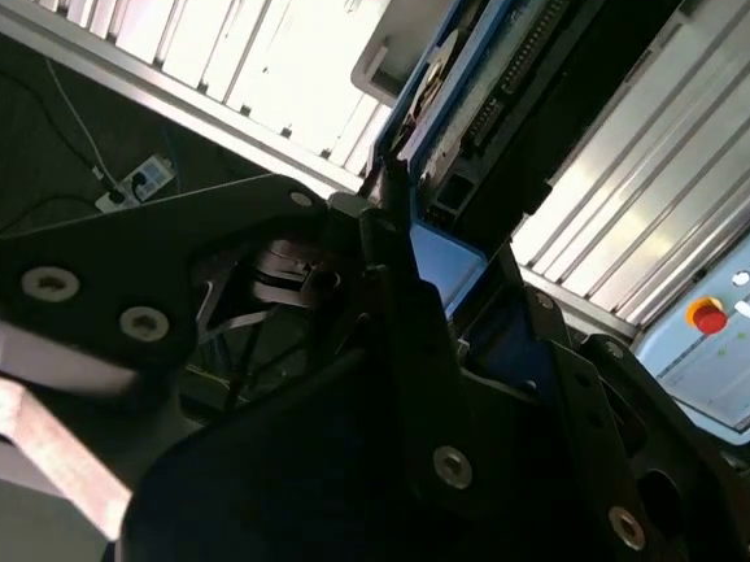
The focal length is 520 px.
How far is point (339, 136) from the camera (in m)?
0.471
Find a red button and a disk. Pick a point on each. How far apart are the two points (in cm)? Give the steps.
Red button: pixel (709, 316), depth ≈ 51.2 cm
Disk: pixel (536, 82), depth ≈ 10.5 cm
Offset in the image plane ≈ 29.7 cm
Depth offset = 51.2 - 10.5 = 40.7 cm
Distance = √(offset in the image plane² + depth offset²) = √(29.7² + 40.7²) = 50.4 cm
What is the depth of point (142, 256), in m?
0.075
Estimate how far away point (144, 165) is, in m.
1.336
